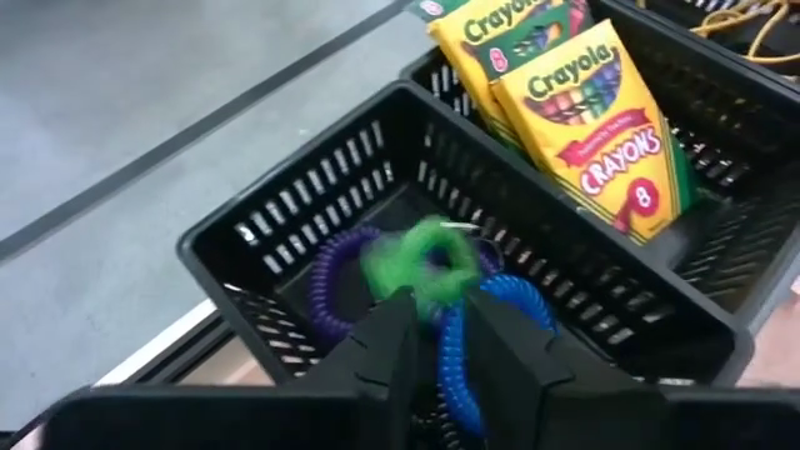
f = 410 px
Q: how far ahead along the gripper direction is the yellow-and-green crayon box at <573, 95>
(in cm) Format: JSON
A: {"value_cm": 8.7}
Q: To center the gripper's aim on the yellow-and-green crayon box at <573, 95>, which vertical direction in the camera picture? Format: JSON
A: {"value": "up"}
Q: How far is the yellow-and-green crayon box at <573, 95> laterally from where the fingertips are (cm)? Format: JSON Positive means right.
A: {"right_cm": 6.3}
